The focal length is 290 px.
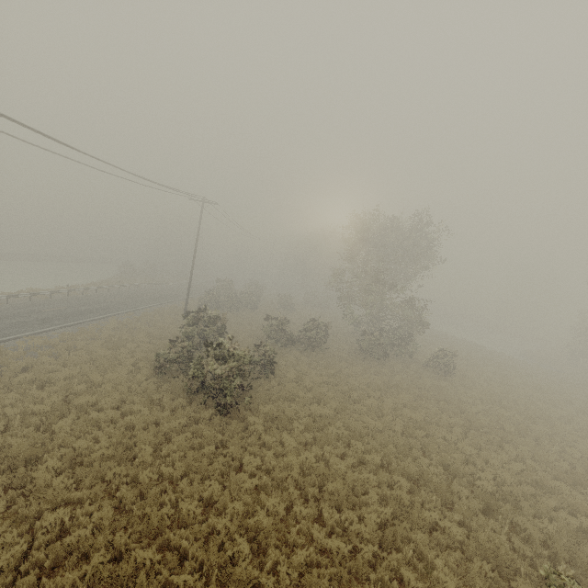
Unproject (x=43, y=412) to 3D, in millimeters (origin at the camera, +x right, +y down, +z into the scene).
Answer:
(-10013, 4758, 11758)

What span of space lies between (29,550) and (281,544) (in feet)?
18.5

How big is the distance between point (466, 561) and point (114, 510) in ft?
32.8

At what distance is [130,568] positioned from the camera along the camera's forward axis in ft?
20.6

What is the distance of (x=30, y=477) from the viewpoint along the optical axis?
870 cm

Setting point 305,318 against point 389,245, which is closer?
point 389,245

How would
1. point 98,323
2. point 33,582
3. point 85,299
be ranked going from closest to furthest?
point 33,582, point 98,323, point 85,299

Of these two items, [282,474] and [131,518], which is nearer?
[131,518]

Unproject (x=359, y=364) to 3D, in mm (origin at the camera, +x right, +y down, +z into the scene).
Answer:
(5314, 5685, 23781)

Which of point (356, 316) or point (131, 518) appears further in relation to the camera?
point (356, 316)

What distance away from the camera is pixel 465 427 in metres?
15.8

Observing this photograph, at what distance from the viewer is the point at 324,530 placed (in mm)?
8281

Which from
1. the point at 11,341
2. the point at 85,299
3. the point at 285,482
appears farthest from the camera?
the point at 85,299

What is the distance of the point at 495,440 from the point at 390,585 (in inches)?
432

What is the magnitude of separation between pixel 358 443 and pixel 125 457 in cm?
858

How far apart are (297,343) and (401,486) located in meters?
16.4

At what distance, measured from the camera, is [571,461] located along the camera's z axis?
14180mm

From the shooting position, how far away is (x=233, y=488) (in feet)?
30.6

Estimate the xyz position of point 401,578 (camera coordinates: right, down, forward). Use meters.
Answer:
(2.72, 7.23, 7.48)

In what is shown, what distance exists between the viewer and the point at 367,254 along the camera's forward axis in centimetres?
2716

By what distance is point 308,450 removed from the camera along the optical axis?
1219cm
